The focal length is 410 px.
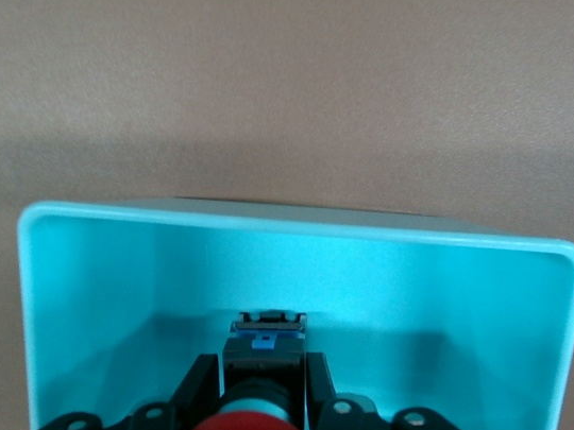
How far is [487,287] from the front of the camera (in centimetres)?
15.3

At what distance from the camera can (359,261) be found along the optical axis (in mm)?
177

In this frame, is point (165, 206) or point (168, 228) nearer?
point (165, 206)

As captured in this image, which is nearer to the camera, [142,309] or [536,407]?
[536,407]

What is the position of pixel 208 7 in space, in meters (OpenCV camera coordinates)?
(-0.030, -0.081, 0.161)

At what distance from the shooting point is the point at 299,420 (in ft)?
0.43

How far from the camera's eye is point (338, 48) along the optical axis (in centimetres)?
16.1

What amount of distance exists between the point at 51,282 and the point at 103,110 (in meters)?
0.08

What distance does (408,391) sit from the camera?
0.19 metres

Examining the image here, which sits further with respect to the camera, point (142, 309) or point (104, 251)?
point (142, 309)

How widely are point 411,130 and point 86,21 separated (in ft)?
0.45

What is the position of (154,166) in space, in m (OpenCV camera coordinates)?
(-0.056, -0.021, 0.173)

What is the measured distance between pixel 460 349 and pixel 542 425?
0.05m

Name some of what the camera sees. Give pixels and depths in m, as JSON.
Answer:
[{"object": "cyan bin", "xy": [296, 223], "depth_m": 0.121}]

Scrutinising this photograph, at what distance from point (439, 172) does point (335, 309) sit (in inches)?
2.89

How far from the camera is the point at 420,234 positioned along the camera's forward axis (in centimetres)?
12.1

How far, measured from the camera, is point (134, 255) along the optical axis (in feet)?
0.55

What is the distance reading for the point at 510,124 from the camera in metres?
0.16
